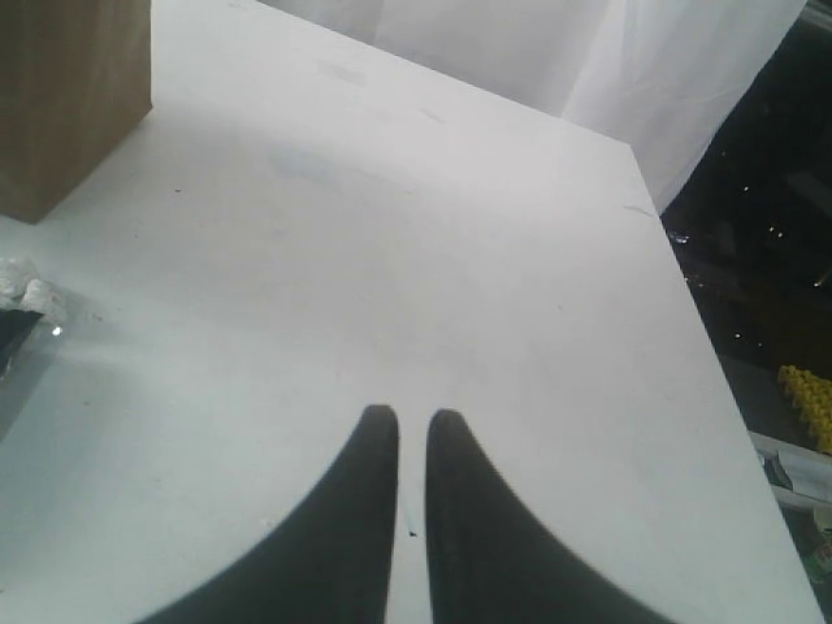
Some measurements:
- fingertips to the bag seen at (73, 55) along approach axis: 24.0cm.
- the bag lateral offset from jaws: 16.5cm left.
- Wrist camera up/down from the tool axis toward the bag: Up.
